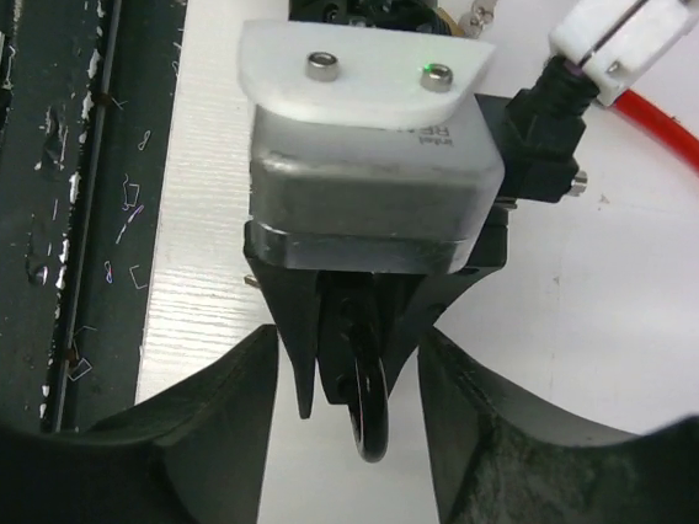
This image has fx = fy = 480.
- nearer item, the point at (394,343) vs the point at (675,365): the point at (394,343)
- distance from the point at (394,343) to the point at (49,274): 8 in
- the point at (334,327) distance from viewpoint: 7 in
